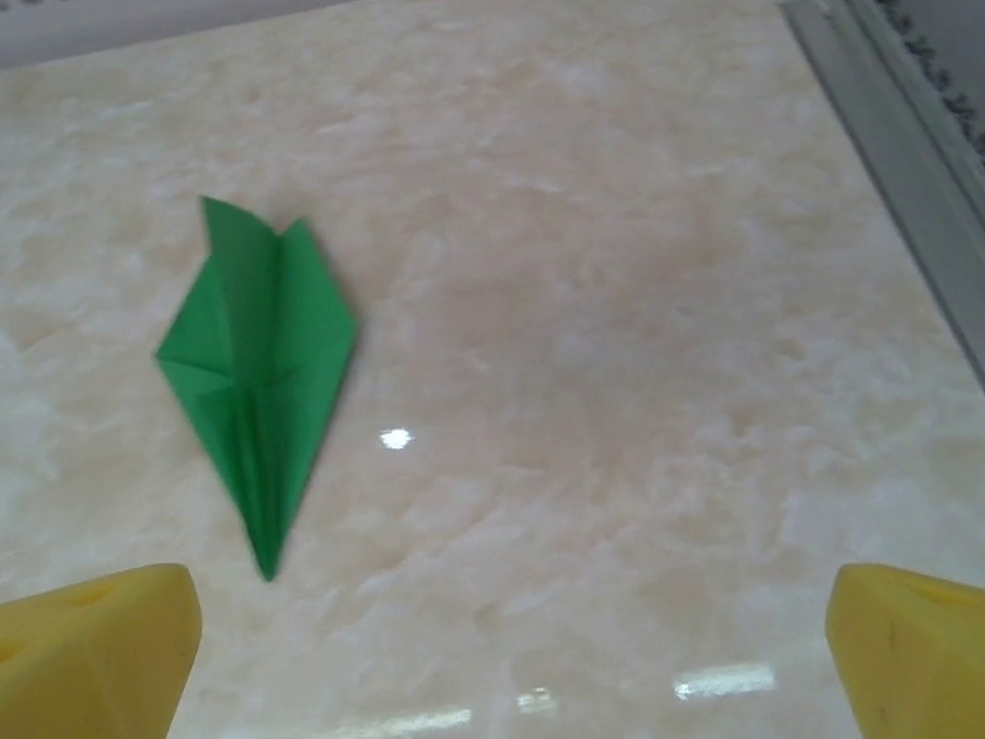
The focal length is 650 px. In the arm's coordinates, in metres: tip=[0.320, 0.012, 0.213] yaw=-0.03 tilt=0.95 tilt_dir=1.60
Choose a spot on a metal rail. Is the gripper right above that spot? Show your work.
Metal rail: at (921, 165)
Going straight down, the gripper lands at: (546, 663)
Gap right in the image ≈ 0.234 m
Gap up in the image ≈ 0.269 m
Image right, in the arm's axes = (cos(yaw), sin(yaw)) = (cos(-0.03), sin(-0.03)) = (1.000, -0.030)
Image up, in the arm's axes = (-sin(yaw), cos(yaw)) = (0.030, 1.000)
Move = gap right × image right + gap up × image up = 0.234 × (1.000, -0.030) + 0.269 × (0.030, 1.000) = (0.242, 0.262) m
Goal = tip + move = (0.320, 0.012) + (0.242, 0.262) = (0.562, 0.274) m
Length of the move = √(0.242² + 0.262²) = 0.357 m
Lined up (within 0.02 m)? 0.357 ≥ 0.02, so no
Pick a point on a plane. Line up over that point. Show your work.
Plane: at (261, 370)
Going straight down, the gripper lands at: (546, 663)
Gap right in the image ≈ -0.142 m
Gap up in the image ≈ 0.135 m
Image right, in the arm's axes = (cos(yaw), sin(yaw)) = (cos(-0.03), sin(-0.03)) = (1.000, -0.030)
Image up, in the arm's axes = (-sin(yaw), cos(yaw)) = (0.030, 1.000)
Move = gap right × image right + gap up × image up = -0.142 × (1.000, -0.030) + 0.135 × (0.030, 1.000) = (-0.138, 0.139) m
Goal = tip + move = (0.320, 0.012) + (-0.138, 0.139) = (0.182, 0.151) m
Length of the move = √((-0.138)² + 0.139²) = 0.196 m
Lined up before moving (within 0.02 m)? 0.196 ≥ 0.02, so no
